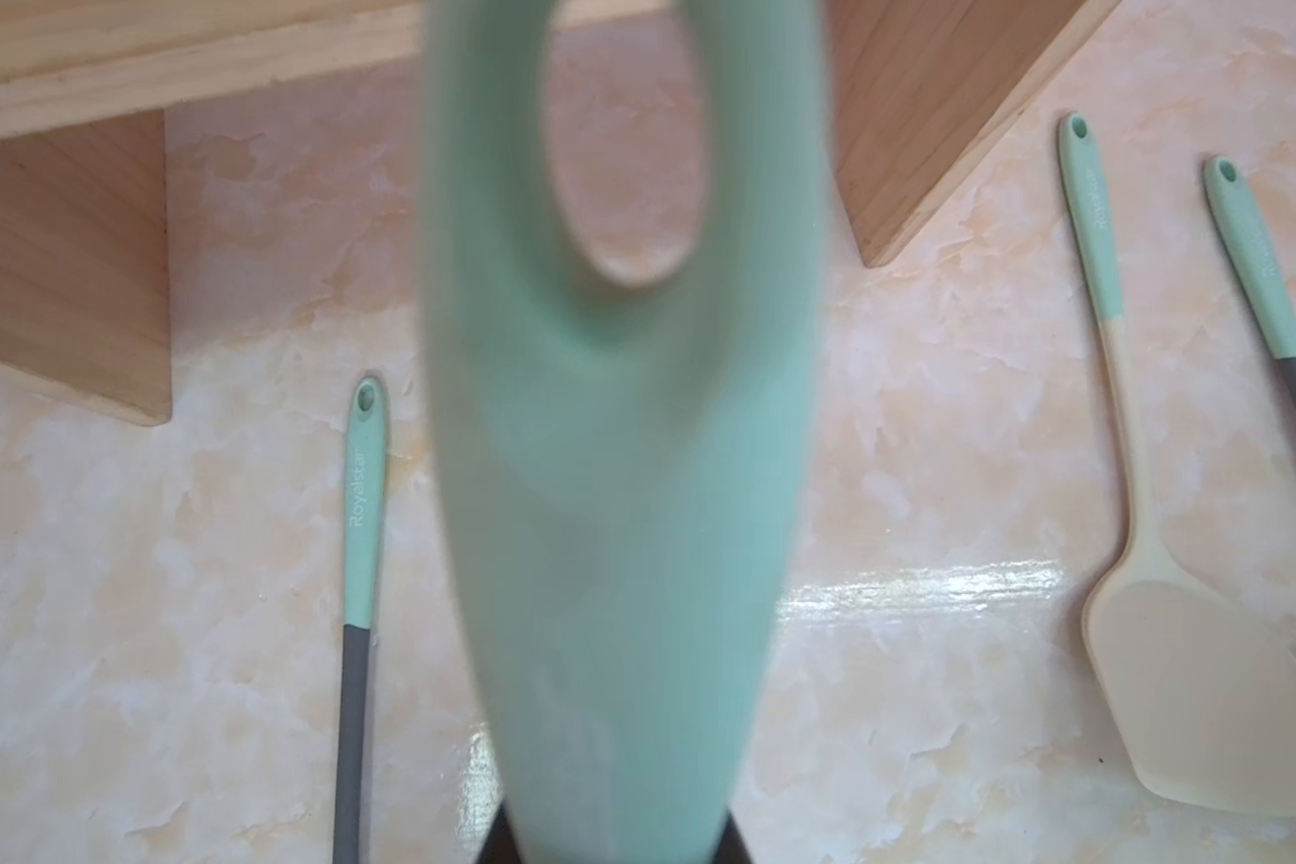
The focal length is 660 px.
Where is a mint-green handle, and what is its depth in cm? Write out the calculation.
Location: (1231, 202)
Edge pixels: (1212, 156), (1295, 355)
Span in the image = sqrt((1295 - 1212)^2 + (355 - 156)^2) = 216 px
Physical span: about 10.7 cm
Distance from the camera = focal length * physical span / span in the image = 660 * 10.7 / 216 = 32.7 cm
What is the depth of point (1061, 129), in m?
0.372
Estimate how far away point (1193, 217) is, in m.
0.361
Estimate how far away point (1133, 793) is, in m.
0.292
